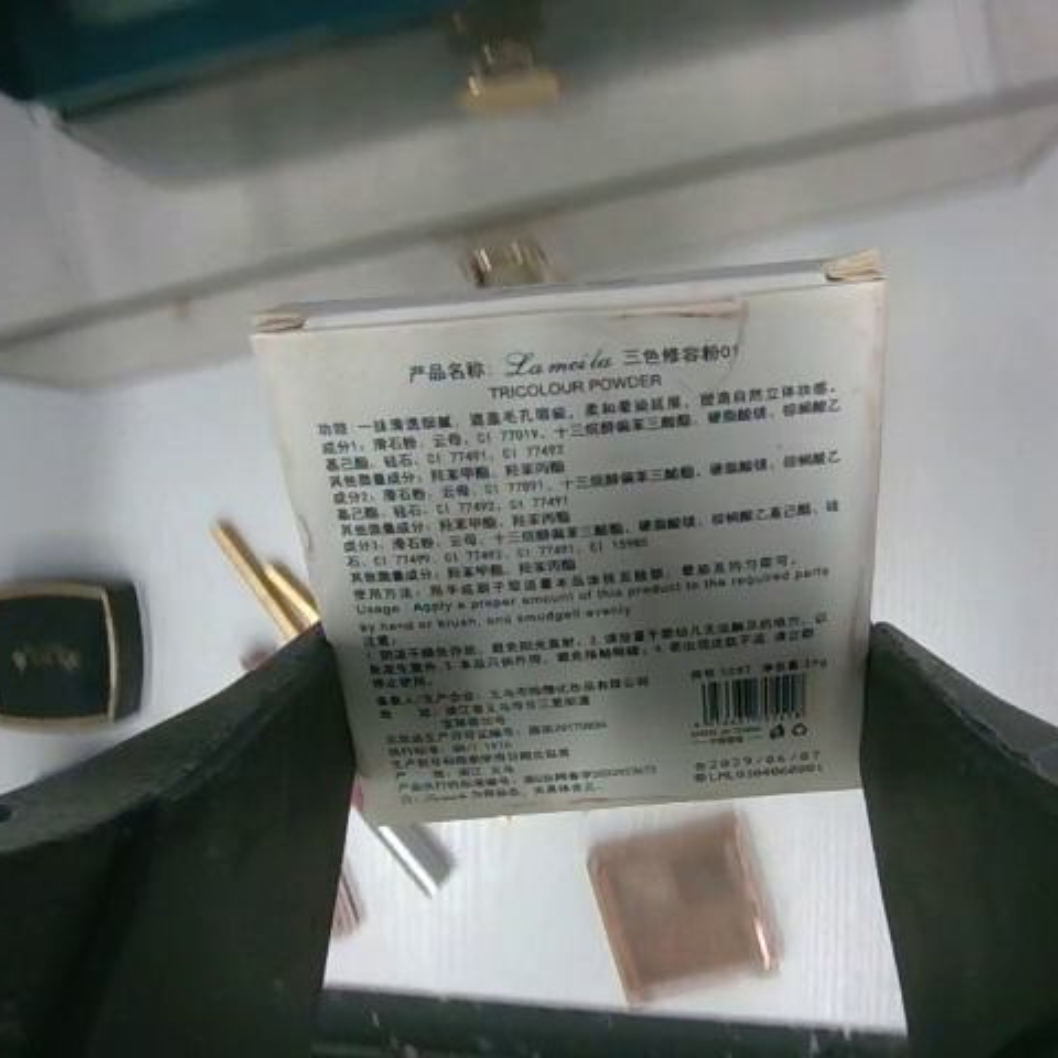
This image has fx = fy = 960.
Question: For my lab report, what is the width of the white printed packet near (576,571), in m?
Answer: 0.075 m

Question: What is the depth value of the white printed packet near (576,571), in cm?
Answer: 12.8 cm

